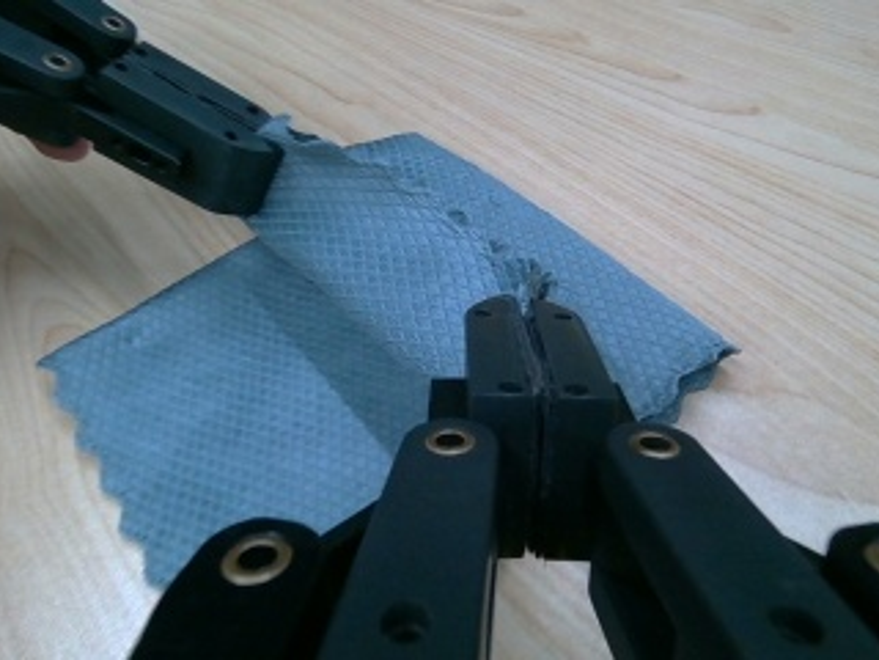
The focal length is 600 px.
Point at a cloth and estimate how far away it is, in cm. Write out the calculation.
Position in the image: (245, 394)
Edges: (62, 404), (576, 236)
Apparent size = √((576 − 62)² + (404 − 236)²) = 541 px
Physical size ≈ 14.5 cm
Distance = focal length × physical size ÷ apparent size = 600 × 14.5 ÷ 541 = 16.1 cm
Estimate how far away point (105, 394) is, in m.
0.159
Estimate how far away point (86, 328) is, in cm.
17.6
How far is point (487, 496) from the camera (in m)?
0.061
